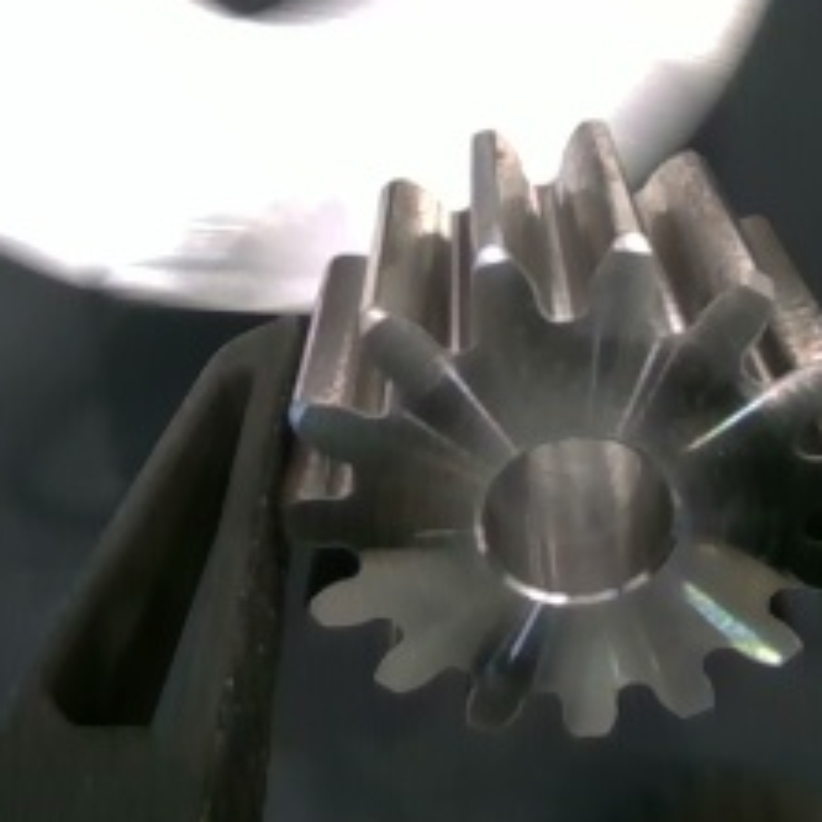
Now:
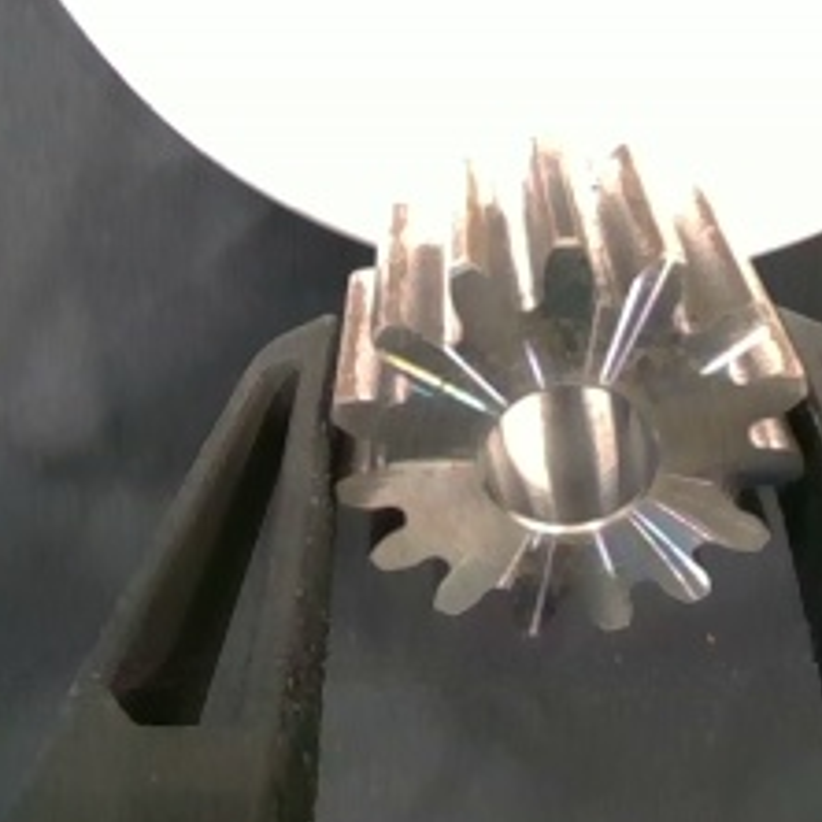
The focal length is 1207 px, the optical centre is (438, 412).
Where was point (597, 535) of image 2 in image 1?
moved
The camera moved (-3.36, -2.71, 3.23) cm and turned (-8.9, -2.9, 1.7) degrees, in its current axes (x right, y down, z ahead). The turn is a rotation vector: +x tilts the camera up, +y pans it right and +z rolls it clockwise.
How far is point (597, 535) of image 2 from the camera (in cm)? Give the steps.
In image 1: it moved, so can't triangulate
Depth by eye ≈ 10.9 cm
